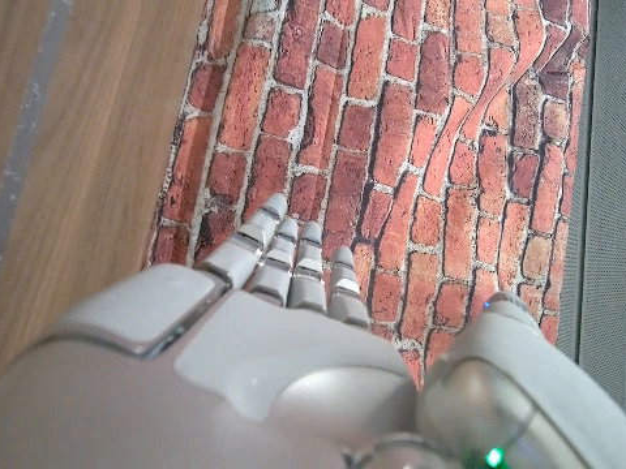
Tell me whether the point at (217,129) is closer to the camera than the point at (50,301).
A) No
B) Yes
-> A
distance from the point at (415,160) to the point at (217,129)?
A) 15 inches
B) 28 inches
-> A
Work out how far the point at (444,298) is from the camera's viewpoint.
A) 33 inches
B) 11 inches
C) 15 inches
D) 23 inches
-> D
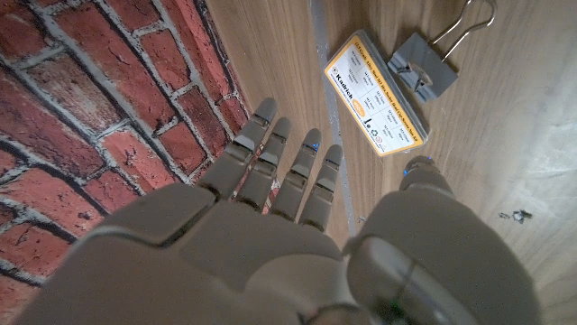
Tell me whether the point at (224,124) is closer to the camera than the point at (478,134).
A) No
B) Yes
-> A
distance from the point at (478,134) to the point at (224,124)?
A) 51 inches
B) 18 inches
C) 25 inches
D) 36 inches
-> B
Work out how far the point at (368,190) is from the camera's viewpoint.
A) 9 inches
B) 14 inches
-> B
